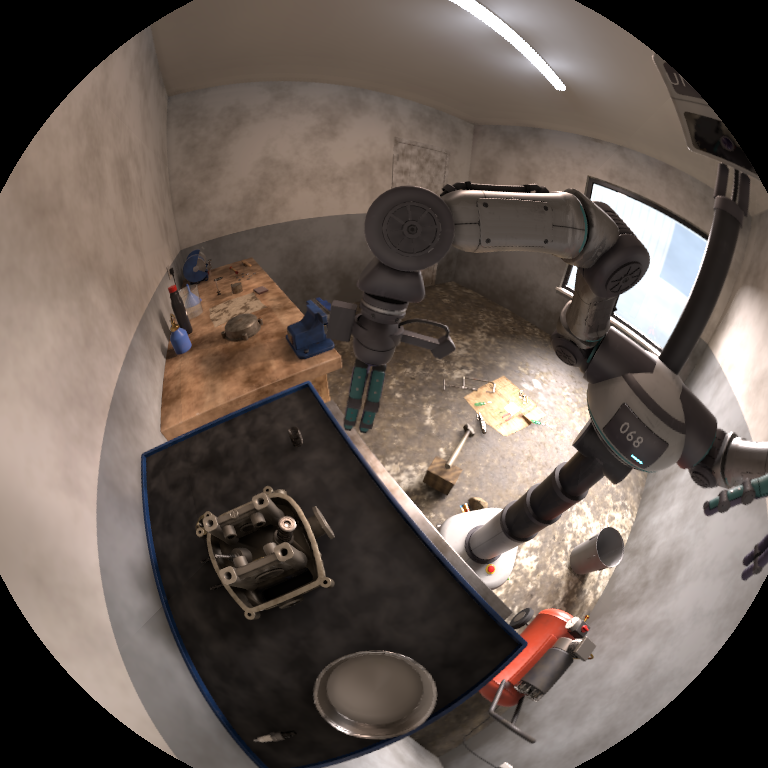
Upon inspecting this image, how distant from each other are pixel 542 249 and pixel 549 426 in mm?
2018

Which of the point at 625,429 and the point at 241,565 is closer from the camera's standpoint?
the point at 241,565

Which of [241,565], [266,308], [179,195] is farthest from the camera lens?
[179,195]

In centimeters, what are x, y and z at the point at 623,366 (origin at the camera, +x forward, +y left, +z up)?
(28.0, -37.4, 2.7)

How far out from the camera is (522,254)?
269.8 cm

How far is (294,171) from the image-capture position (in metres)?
1.700

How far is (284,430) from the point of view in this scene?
0.492 meters

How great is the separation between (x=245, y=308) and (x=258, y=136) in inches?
71.67

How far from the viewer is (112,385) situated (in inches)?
13.53

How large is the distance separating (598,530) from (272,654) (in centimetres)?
188.4

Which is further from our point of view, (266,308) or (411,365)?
(411,365)

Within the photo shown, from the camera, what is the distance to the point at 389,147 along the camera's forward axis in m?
1.962

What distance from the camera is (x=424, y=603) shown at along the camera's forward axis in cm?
27.3

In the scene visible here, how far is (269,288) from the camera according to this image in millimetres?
1238

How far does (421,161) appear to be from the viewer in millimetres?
2251

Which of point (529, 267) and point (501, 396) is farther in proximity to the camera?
point (529, 267)

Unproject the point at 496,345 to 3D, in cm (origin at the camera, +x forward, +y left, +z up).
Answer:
(252.8, -118.6, 40.6)

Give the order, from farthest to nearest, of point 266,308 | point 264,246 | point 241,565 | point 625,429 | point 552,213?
1. point 264,246
2. point 266,308
3. point 625,429
4. point 241,565
5. point 552,213

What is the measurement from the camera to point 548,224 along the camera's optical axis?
0.142 meters

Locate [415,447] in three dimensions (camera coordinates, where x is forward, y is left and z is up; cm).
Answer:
(159.6, -20.0, -40.3)

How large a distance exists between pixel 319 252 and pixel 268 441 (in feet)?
8.148

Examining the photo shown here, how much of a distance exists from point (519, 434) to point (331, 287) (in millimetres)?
2412

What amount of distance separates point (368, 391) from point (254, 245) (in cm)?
248.3
